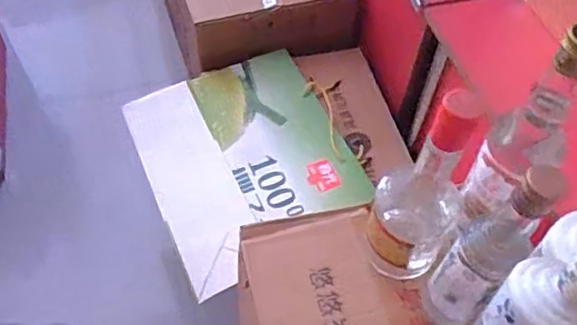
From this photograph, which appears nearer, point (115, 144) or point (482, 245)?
point (482, 245)

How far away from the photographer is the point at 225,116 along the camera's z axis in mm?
1073

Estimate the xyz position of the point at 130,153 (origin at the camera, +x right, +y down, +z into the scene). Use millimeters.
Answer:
(-404, -22, 1525)

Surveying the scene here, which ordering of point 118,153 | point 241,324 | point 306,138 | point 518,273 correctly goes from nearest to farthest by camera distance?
1. point 518,273
2. point 241,324
3. point 306,138
4. point 118,153

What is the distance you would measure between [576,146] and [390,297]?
0.25 metres

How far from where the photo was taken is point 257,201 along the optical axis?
976 millimetres

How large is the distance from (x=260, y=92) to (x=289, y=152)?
13.4 centimetres

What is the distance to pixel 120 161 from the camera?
1528 mm

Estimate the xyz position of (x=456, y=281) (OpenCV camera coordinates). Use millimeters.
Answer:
(152, 108, 541)

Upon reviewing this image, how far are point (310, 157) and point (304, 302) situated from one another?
41.6 cm

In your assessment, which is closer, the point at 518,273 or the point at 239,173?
the point at 518,273

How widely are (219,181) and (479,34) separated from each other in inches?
18.62

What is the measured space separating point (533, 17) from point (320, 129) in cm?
38.0

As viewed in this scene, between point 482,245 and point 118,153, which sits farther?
point 118,153

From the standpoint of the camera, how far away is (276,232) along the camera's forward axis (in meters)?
0.67

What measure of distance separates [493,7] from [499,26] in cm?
3.2

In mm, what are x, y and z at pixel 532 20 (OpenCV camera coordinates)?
(351, -204, 860)

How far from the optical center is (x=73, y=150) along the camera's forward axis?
1.59 meters

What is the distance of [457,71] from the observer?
939mm

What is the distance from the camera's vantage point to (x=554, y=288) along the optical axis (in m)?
0.44

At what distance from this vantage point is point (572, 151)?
624 mm

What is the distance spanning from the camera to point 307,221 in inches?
26.83

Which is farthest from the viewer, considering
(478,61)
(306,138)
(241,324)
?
(306,138)
